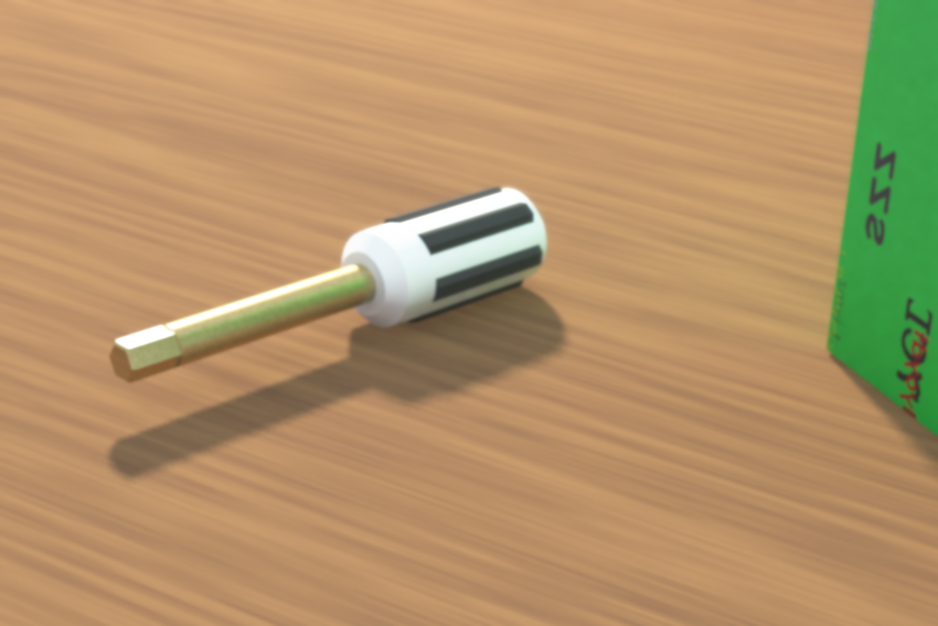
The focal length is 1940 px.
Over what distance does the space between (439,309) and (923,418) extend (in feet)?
0.305

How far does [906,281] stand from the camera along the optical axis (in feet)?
1.119

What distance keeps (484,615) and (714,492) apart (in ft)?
0.180

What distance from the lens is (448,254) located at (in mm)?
366

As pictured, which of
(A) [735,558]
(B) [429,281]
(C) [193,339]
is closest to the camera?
(A) [735,558]

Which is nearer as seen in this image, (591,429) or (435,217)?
(591,429)

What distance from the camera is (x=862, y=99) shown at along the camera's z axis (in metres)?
0.348

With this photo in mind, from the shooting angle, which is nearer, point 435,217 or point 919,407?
point 919,407

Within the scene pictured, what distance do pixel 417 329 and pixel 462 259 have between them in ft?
0.052

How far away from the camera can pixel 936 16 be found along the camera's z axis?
324 mm

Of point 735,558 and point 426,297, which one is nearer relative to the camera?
point 735,558

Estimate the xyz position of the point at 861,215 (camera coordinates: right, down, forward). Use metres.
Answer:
(0.071, -0.018, 0.352)

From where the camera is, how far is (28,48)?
525 mm

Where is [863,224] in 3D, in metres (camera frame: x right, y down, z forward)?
(0.072, -0.016, 0.352)

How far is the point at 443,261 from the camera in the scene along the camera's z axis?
1.197 feet

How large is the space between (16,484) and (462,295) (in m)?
0.100

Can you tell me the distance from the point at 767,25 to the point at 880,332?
0.824 feet

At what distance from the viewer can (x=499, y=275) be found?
0.375m

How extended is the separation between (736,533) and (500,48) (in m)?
0.268

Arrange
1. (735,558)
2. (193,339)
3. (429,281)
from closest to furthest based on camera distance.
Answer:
(735,558) → (193,339) → (429,281)

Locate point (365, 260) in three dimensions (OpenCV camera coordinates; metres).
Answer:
(-0.019, -0.010, 0.361)

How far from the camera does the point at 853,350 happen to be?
1.180ft

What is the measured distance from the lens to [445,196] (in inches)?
17.18
